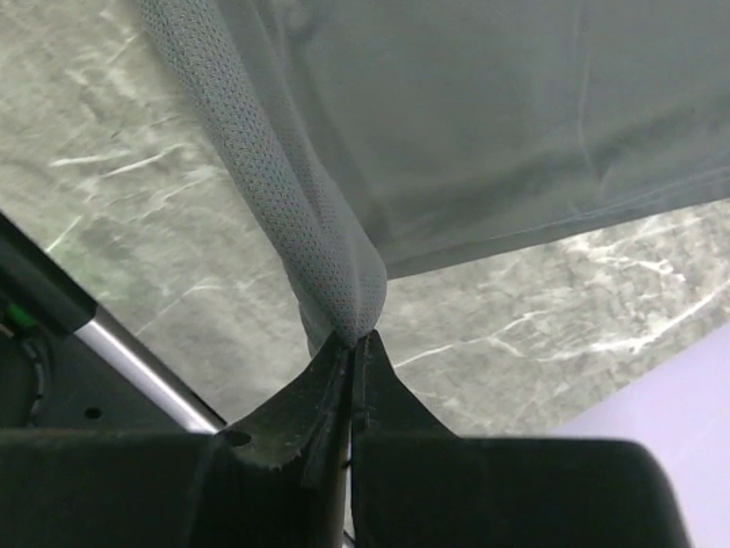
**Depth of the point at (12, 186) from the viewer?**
roughly 176 millimetres

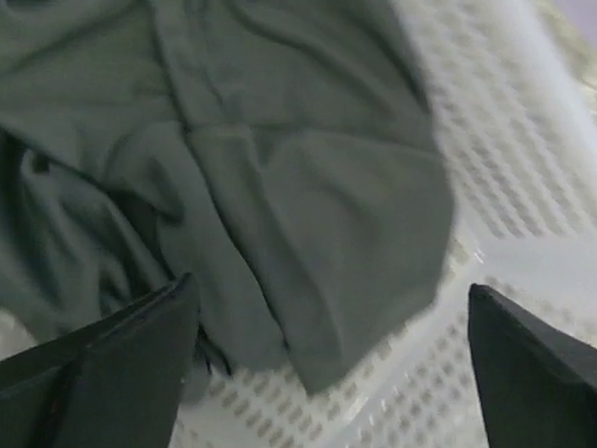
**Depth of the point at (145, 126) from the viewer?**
roughly 218 millimetres

